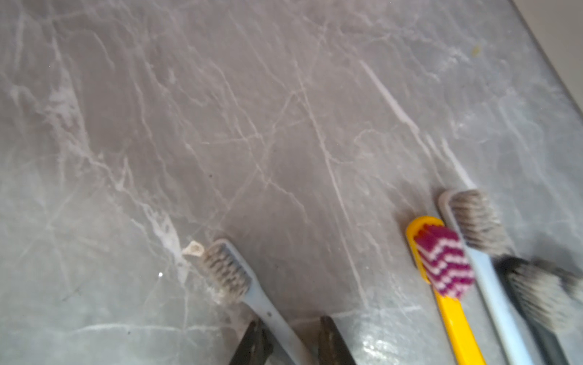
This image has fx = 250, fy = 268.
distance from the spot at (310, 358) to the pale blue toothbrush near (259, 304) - 29mm
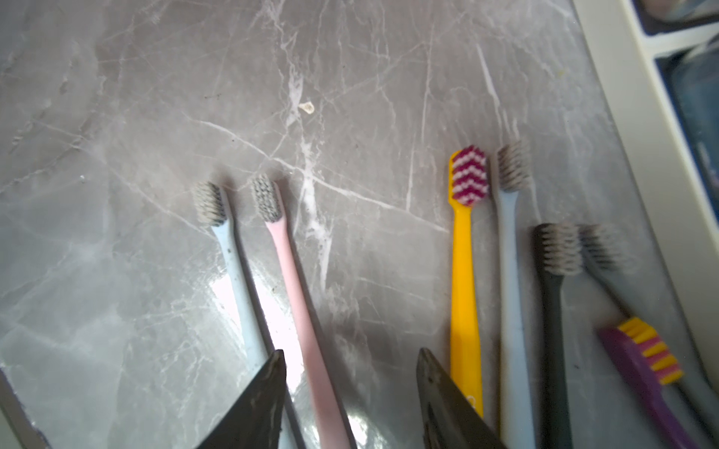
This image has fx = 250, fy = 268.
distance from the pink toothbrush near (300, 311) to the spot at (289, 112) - 93mm
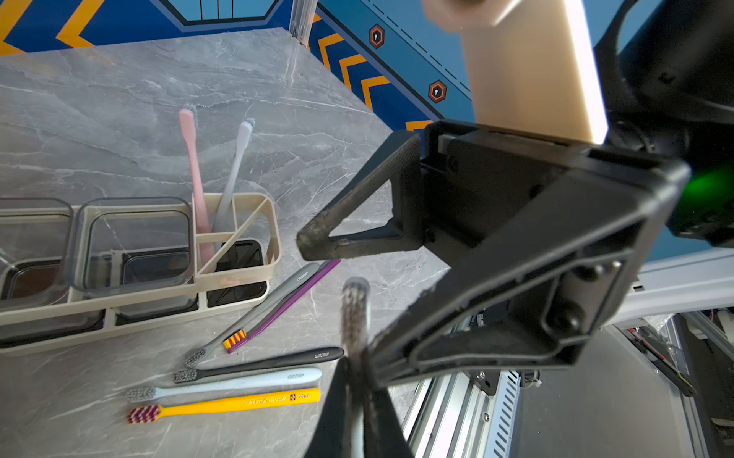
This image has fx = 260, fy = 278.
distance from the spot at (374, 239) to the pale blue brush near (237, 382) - 242mm
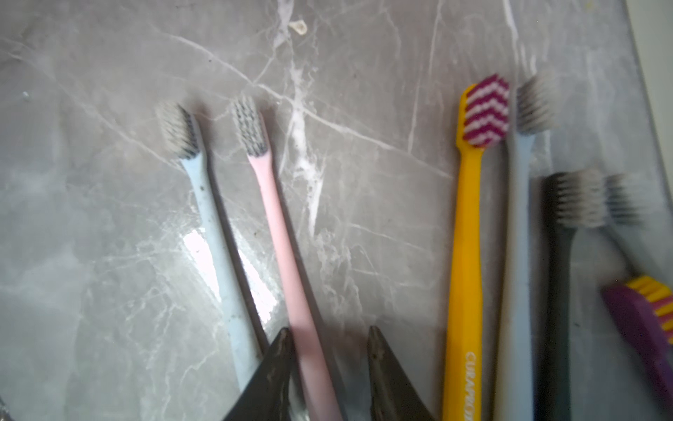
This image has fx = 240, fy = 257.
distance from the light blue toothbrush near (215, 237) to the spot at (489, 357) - 122mm
